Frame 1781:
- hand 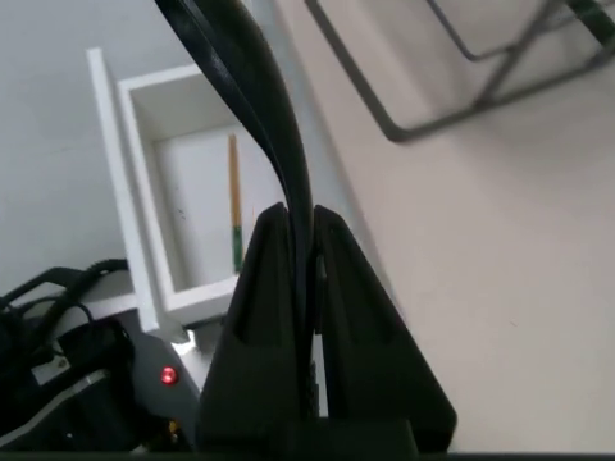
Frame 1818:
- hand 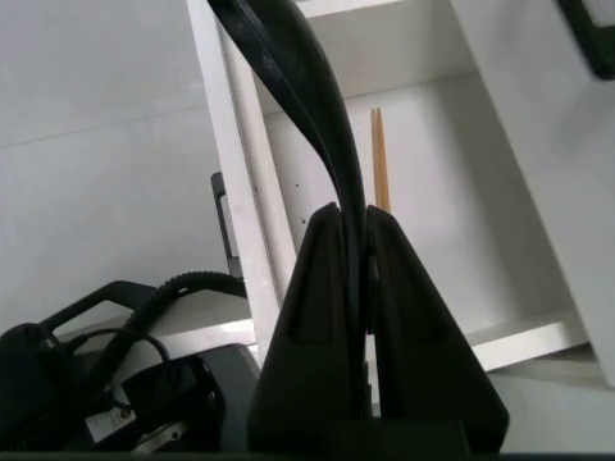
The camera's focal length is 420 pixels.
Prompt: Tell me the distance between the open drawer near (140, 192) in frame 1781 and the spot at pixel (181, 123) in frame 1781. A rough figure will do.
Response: 19 centimeters.

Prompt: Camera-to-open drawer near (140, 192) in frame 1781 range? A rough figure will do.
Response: 49 centimeters.

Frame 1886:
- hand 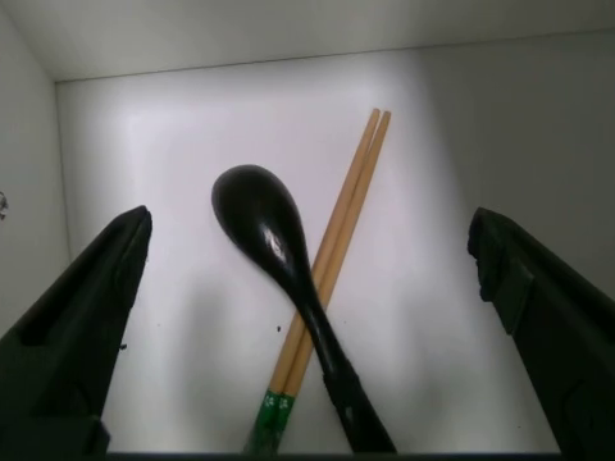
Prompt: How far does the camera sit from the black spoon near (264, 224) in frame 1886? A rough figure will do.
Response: 19 centimeters.

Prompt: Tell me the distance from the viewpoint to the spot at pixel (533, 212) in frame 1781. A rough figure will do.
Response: 22 centimeters.

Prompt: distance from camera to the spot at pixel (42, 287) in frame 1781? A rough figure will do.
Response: 73 centimeters.

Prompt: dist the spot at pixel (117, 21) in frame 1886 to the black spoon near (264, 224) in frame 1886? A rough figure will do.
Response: 11 centimeters.

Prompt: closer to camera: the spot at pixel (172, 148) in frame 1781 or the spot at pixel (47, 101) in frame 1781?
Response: The spot at pixel (172, 148) in frame 1781.

